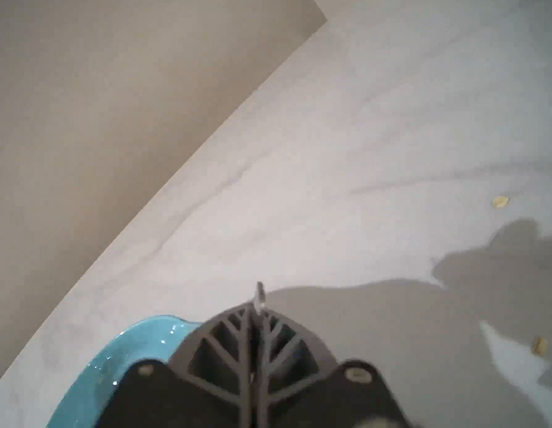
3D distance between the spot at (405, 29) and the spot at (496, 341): 0.426 m
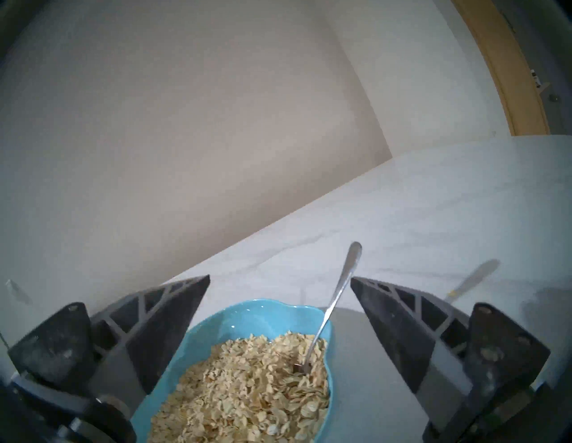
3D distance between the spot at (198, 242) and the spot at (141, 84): 0.728 m
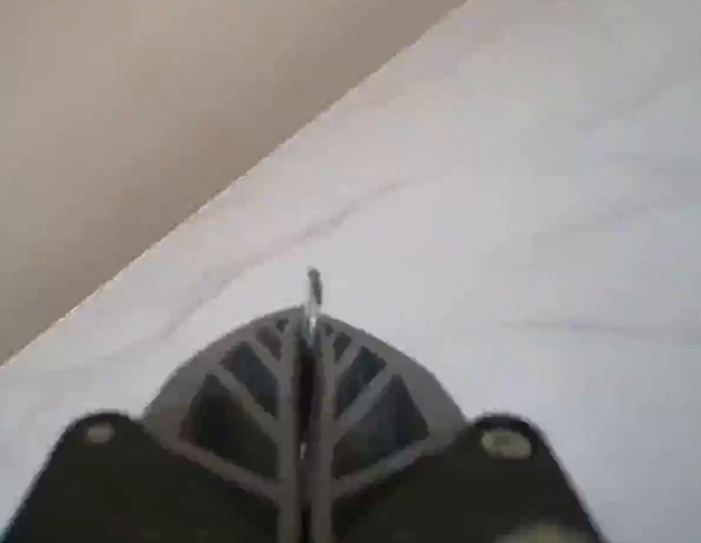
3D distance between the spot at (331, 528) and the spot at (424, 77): 0.587 m
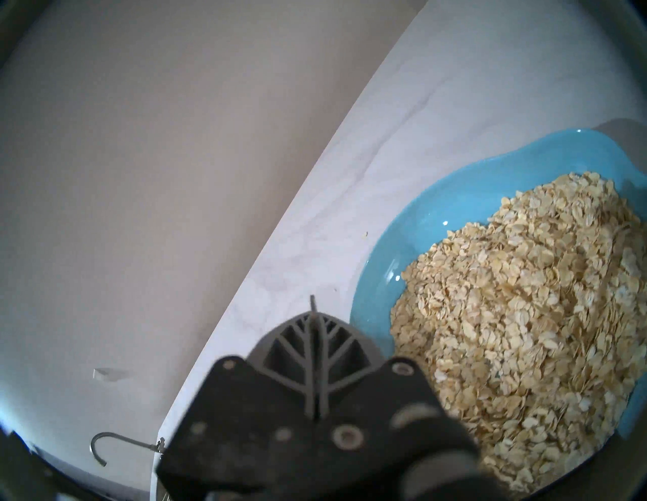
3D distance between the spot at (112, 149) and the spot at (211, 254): 0.492 m
